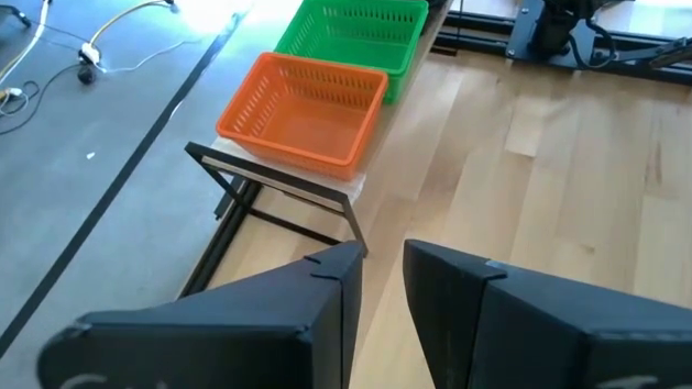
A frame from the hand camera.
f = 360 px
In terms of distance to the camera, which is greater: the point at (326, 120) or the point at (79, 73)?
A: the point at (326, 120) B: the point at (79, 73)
B

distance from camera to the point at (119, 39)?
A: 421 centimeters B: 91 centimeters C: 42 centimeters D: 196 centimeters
D

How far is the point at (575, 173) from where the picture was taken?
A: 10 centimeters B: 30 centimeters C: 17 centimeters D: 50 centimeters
D

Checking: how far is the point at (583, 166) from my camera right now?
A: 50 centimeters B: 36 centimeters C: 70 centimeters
A

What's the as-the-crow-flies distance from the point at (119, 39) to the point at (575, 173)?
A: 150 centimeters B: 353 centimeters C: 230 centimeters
C

